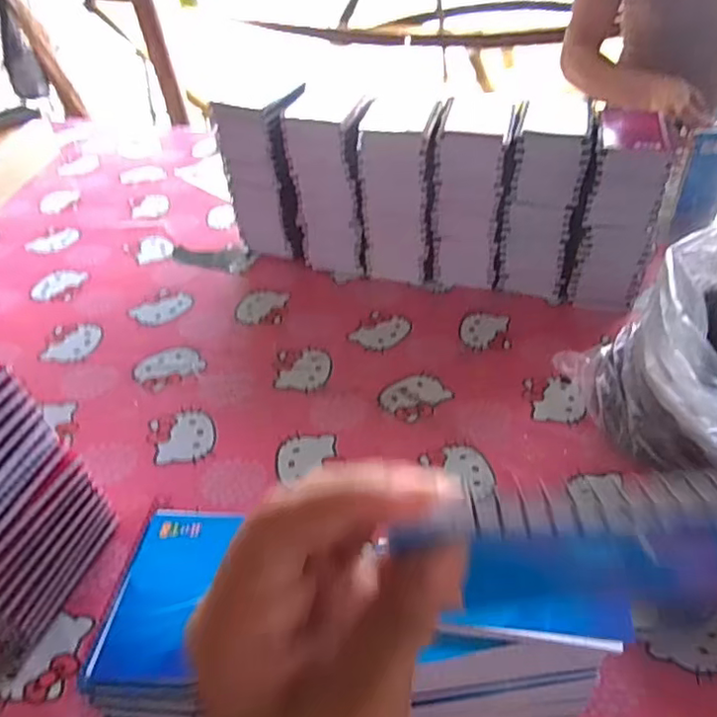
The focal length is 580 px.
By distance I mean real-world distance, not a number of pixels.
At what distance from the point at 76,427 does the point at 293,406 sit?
251 mm

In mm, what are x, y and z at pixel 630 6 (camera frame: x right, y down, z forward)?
(560, -704, 1224)

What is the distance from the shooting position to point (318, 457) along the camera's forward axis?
64.9cm

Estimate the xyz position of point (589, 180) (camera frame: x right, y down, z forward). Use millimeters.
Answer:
(291, -218, 728)

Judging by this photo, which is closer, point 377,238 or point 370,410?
point 370,410

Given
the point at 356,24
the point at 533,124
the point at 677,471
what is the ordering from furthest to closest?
the point at 356,24
the point at 533,124
the point at 677,471

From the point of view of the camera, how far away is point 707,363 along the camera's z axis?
0.51 metres

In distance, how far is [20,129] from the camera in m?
1.27

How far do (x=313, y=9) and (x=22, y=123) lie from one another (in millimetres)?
1038

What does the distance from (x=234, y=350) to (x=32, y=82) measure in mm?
1576

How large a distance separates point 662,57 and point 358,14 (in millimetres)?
952

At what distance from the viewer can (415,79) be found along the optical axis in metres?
1.81

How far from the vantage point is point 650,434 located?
1.866 ft

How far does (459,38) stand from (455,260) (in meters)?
1.14

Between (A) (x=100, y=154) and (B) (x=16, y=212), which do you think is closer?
(B) (x=16, y=212)

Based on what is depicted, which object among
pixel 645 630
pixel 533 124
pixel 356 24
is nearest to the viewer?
pixel 645 630

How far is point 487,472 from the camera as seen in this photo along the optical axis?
23.76 inches

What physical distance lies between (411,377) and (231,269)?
384 millimetres

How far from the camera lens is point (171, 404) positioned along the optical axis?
0.74 meters

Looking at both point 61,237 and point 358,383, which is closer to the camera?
point 358,383

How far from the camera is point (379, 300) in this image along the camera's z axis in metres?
0.87

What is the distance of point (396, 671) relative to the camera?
144 mm

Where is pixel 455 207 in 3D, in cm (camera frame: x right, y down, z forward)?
(13.6, -19.7, 80.7)
